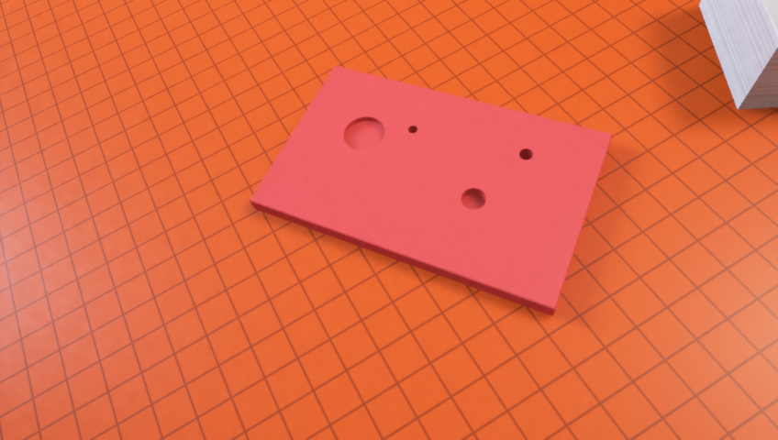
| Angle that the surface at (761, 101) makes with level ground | 90 degrees |
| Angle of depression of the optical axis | 60 degrees |
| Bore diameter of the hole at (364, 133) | 2 centimetres |
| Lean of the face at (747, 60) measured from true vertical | 0 degrees |
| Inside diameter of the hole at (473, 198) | 1 centimetre |
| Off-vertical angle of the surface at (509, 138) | 90 degrees |
